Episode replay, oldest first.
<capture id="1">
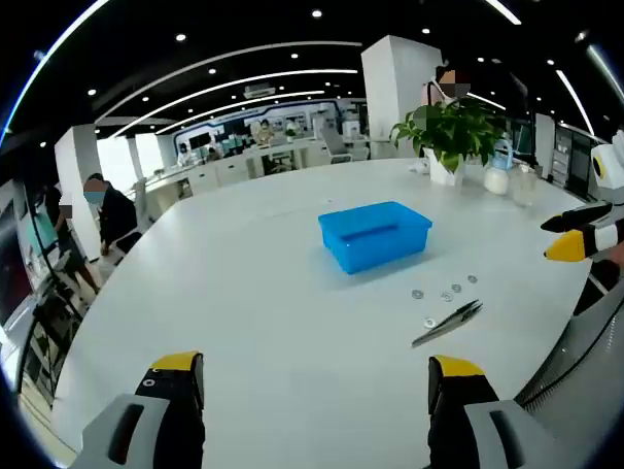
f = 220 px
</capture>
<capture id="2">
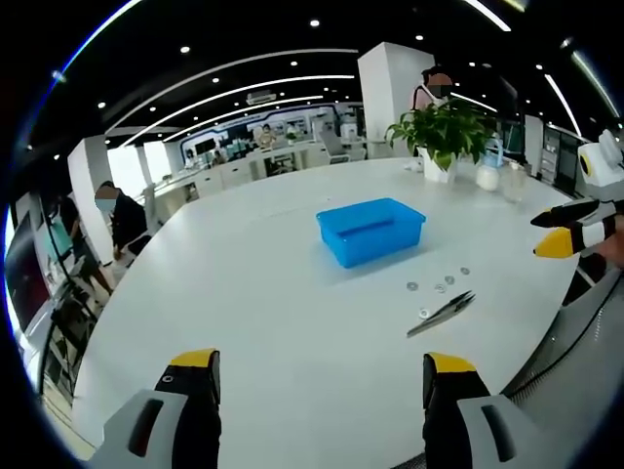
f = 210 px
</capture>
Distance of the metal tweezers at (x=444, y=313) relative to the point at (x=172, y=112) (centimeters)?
500.6
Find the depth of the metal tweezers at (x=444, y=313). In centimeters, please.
22.2
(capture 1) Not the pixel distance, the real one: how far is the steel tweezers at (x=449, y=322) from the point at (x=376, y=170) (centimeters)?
79.4
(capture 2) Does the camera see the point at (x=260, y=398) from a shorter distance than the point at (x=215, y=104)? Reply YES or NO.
YES.
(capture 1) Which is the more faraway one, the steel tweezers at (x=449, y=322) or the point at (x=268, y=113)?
point at (x=268, y=113)
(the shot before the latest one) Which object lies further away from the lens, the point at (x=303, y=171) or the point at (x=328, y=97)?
point at (x=328, y=97)
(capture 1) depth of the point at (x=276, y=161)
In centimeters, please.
409.2
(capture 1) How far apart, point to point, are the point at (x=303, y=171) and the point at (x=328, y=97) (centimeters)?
447.4
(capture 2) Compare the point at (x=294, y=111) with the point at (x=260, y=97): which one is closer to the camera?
point at (x=260, y=97)
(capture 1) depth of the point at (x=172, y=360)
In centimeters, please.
7.5
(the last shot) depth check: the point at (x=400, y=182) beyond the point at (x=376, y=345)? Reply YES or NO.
YES.
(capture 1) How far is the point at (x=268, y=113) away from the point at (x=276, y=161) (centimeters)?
139.3
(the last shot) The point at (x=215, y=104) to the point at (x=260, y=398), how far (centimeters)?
525.4
